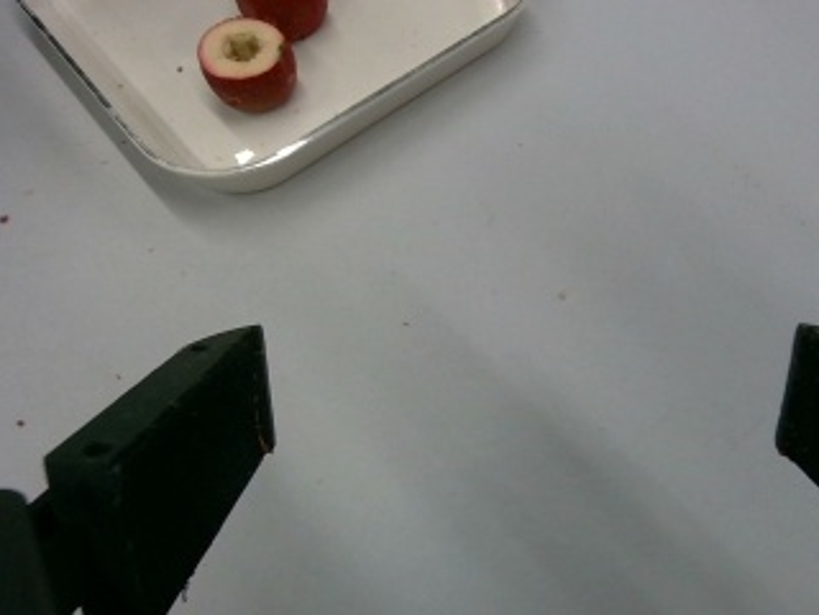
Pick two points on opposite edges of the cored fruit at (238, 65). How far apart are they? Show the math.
Actual size: about 2.8 cm
Edge pixels: (200, 65), (295, 65)
Apparent size = 295 - 200 = 95 px
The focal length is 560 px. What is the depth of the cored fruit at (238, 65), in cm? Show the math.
Distance = focal length * actual size / apparent size = 560 * 2.8 / 95 = 16.5 cm
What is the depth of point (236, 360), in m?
0.080
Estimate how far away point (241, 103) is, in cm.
17.6
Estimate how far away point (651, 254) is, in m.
0.172
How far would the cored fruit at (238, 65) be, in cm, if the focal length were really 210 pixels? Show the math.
Distance = focal length * actual size / apparent size = 210 * 2.8 / 95 = 6.2 cm
